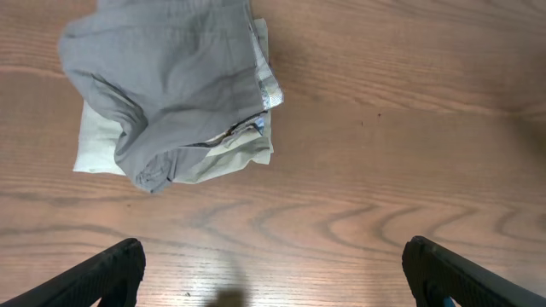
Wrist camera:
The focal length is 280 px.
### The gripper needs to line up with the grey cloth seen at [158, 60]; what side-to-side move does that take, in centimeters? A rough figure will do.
17 cm to the left

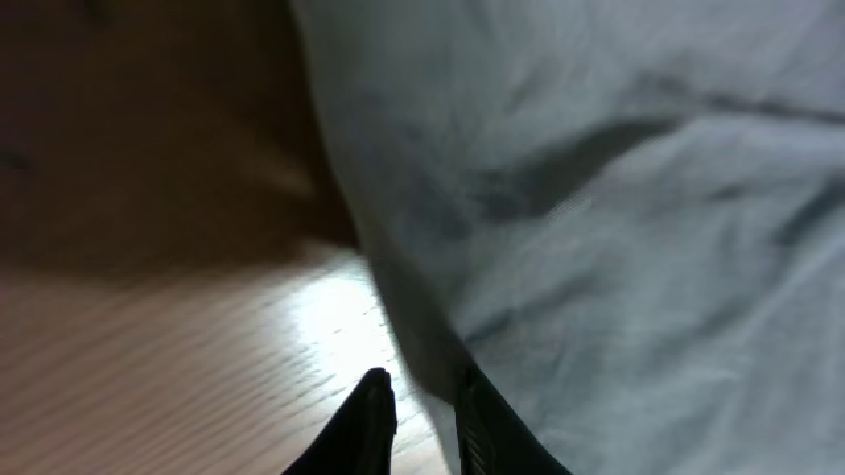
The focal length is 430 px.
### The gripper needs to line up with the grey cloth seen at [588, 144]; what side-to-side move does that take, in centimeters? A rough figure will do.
5 cm to the right

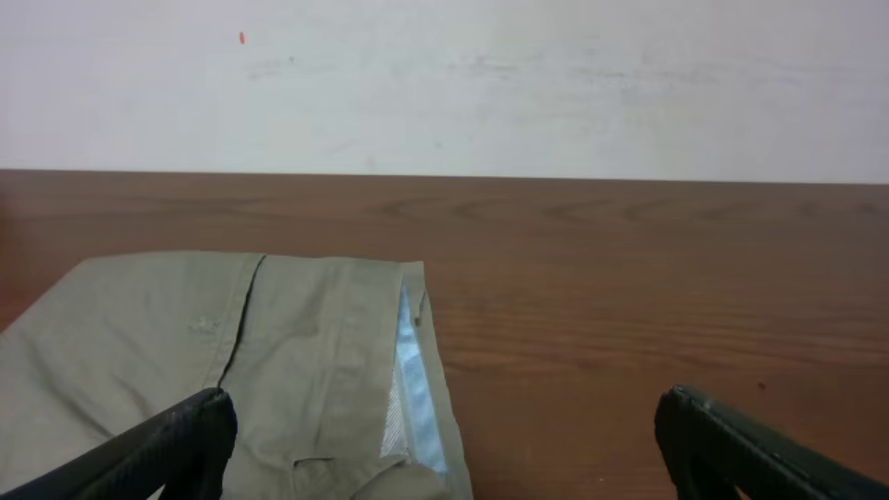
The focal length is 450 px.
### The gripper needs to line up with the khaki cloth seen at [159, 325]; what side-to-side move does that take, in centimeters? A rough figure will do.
19 cm to the left

